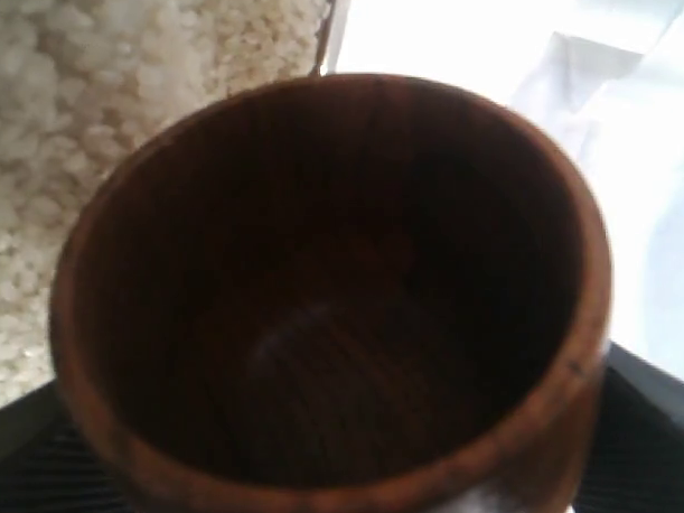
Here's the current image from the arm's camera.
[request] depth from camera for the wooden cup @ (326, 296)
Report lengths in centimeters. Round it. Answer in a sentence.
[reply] The wooden cup @ (326, 296) appears at a camera distance of 13 centimeters.
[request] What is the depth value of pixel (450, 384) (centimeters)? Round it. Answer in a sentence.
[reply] Along the camera's viewing axis, pixel (450, 384) is 12 centimeters out.
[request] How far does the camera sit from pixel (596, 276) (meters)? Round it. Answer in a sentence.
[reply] From where the picture was taken, pixel (596, 276) is about 0.08 meters away.
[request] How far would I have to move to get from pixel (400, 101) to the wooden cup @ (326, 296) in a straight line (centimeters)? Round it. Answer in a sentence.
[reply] Measured point to point, pixel (400, 101) and the wooden cup @ (326, 296) are 5 centimeters apart.
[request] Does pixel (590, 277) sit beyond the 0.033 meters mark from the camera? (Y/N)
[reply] Y
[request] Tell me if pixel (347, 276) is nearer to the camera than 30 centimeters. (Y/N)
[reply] Y
